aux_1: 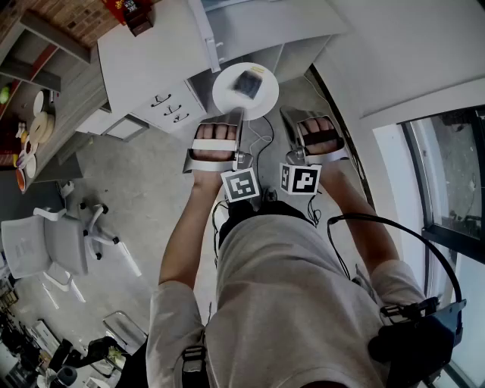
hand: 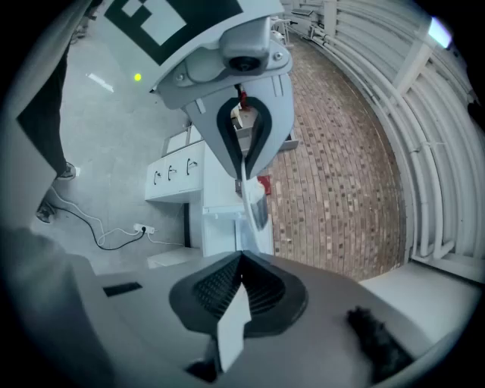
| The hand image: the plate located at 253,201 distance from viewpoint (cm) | 15 |
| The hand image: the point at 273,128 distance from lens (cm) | 9 |
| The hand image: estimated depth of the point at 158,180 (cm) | 77 |
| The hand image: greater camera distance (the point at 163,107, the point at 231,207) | point at 163,107 |
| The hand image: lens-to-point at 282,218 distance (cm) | 96 |
